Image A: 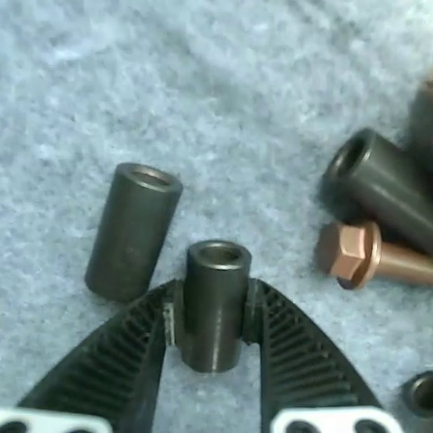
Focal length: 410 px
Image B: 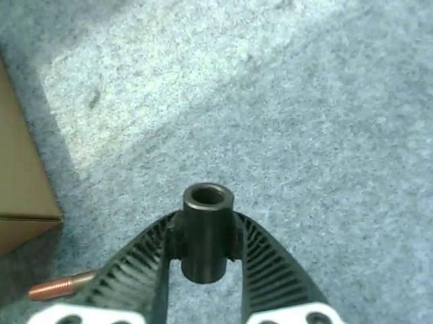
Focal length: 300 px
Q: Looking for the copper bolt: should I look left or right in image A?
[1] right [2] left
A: [1]
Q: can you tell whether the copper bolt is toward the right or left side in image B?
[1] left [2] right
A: [1]
